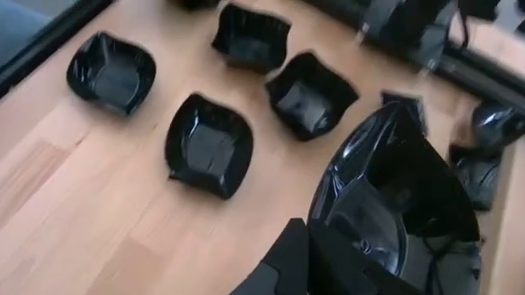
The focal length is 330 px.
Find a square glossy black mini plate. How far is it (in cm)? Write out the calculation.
Position in the image: (311, 93)
Endpoints: (283, 70), (337, 124)
Size in pixels = √((337 − 283)² + (124 − 70)²) = 76 px
Physical size ≈ 10.0 cm
Distance = focal length × physical size / size in pixels = 330 × 10.0 / 76 = 43.4 cm
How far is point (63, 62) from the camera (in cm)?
37.4
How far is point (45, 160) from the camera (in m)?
0.32
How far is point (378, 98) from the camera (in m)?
0.50
